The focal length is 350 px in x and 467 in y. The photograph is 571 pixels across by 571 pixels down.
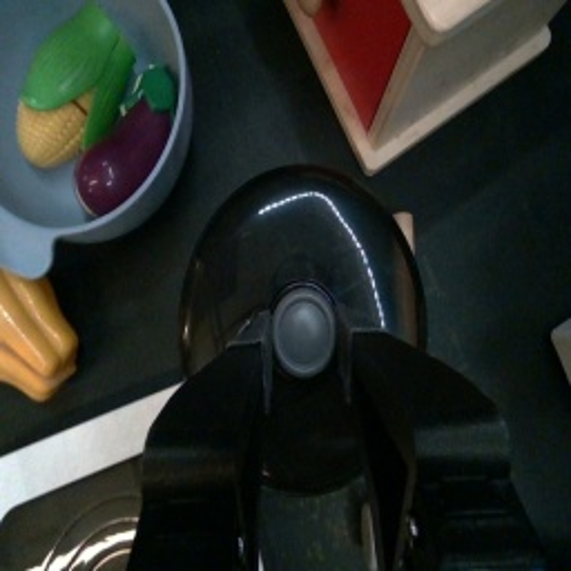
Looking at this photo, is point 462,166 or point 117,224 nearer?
point 117,224

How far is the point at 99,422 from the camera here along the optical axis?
0.180 m

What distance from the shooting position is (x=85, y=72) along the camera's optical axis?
195 millimetres

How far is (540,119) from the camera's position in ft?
0.821

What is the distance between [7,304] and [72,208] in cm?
5.5

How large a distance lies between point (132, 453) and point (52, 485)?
0.133 ft

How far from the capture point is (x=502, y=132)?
247mm

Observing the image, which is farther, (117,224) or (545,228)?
(545,228)

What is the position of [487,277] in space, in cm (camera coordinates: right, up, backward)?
(13.4, 0.3, -23.3)

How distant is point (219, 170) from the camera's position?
0.235 meters

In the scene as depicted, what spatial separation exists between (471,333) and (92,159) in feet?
0.796

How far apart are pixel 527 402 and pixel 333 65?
0.209 metres

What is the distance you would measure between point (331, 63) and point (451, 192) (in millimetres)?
106

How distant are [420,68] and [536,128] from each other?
0.139 meters

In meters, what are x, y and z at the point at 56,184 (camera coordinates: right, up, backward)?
(-0.142, 0.046, -0.214)

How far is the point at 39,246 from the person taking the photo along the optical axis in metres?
0.174

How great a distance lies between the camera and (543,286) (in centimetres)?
23.4

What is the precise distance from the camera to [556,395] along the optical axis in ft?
0.738

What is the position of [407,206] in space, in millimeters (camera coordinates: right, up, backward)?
(81, 39, -237)

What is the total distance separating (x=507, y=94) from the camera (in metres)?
0.251
